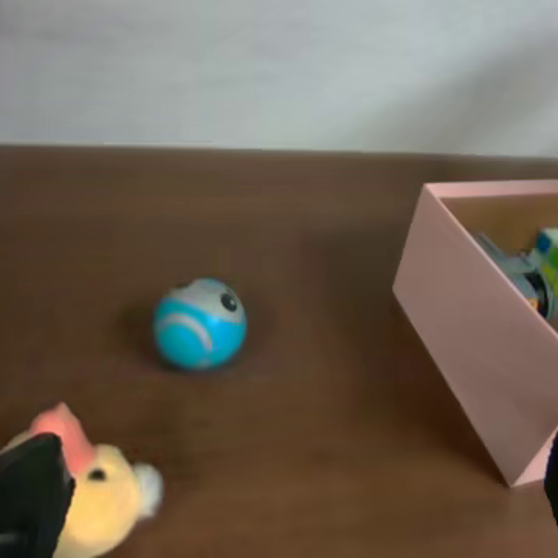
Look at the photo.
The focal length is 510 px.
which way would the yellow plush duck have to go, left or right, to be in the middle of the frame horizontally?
right
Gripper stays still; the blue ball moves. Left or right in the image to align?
right
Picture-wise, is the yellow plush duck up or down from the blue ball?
down
